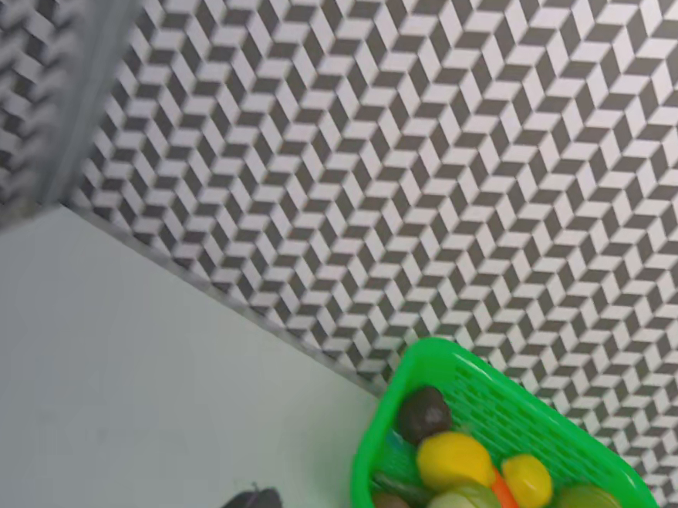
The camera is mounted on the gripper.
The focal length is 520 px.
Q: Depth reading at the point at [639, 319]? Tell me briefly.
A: The camera is 545 millimetres from the point at [639, 319].
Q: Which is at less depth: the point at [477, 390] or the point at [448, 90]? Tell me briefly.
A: It's the point at [448, 90].
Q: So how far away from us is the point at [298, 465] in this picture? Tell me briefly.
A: 597 millimetres or so.
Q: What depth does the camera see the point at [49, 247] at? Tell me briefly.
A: Somewhere near 653 millimetres.
